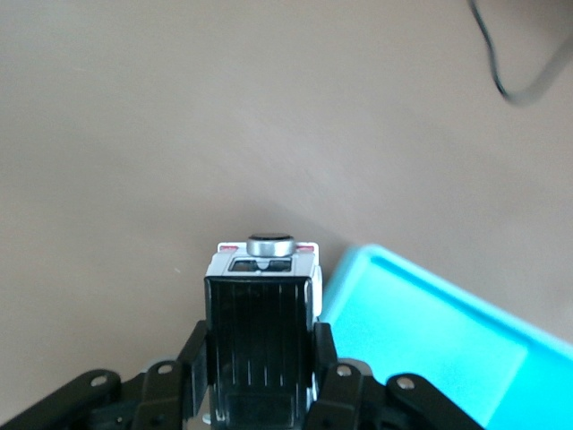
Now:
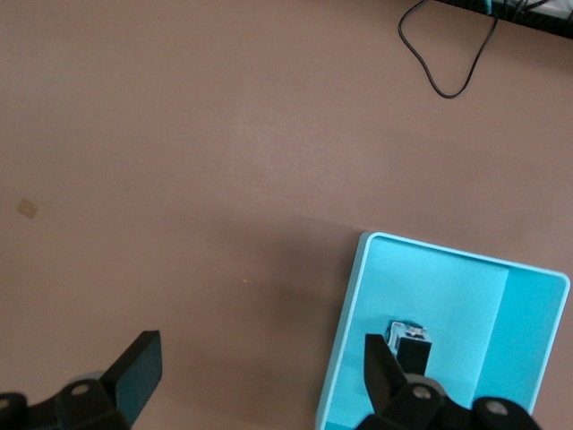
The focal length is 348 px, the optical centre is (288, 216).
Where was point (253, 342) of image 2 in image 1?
[165, 355]
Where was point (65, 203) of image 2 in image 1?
out of view
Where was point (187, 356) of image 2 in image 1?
[69, 350]
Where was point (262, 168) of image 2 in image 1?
[242, 125]
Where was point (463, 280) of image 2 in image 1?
[465, 346]
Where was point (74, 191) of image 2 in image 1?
out of view
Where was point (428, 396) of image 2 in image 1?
on the gripper
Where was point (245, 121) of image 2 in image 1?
[237, 56]
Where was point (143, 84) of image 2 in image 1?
out of view
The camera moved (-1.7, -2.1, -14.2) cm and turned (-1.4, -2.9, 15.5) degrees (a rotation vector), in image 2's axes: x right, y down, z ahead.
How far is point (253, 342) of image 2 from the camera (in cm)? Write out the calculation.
Same point in image 1: (165, 355)
Lens distortion: small
With the camera's turn undone = (165, 355) rotated by (1.4, 2.9, -15.5) degrees = (225, 368)
Shift in x = 225 - 253 = -28 px
Pixels from centre = 225 - 288 = -63 px
Depth = (focal length * move right - pixels from centre * move ahead) / shift = (348 * (-1.7) - (-63) * (-14.2)) / (-28) = (-591.6 - 894.6) / (-28) = -1486.2 / (-28) = 53.1 cm
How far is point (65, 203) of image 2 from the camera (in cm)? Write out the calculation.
Same point in image 1: out of view, so can't triangulate
Estimated depth: about 52.7 cm
